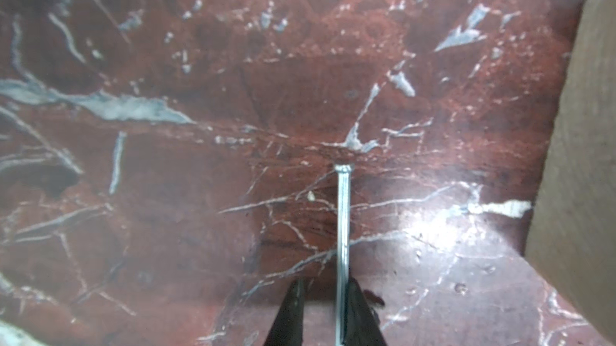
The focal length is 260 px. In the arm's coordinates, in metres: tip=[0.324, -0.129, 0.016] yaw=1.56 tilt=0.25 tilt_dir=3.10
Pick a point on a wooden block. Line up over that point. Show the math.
Wooden block: pixel (610, 242)
Spot straight below the gripper: (323, 285)
Gap right in the image ≈ 0.067 m
Gap up in the image ≈ 0.036 m
Image right, in the arm's axes = (cos(yaw), sin(yaw)) = (cos(1.56), sin(1.56)) = (0.011, 1.000)
Image up, in the arm's axes = (-sin(yaw), cos(yaw)) = (-1.000, 0.011)
Move = gap right × image right + gap up × image up = 0.067 × (0.011, 1.000) + 0.036 × (-1.000, 0.011) = (-0.035, 0.067) m
New position = tip + move = (0.324, -0.129) + (-0.035, 0.067) = (0.289, -0.062) m
Distance to move = √((-0.035)² + 0.067²) = 0.076 m
Lined up to begin with (within 0.02 m)? 0.076 ≥ 0.02, so no
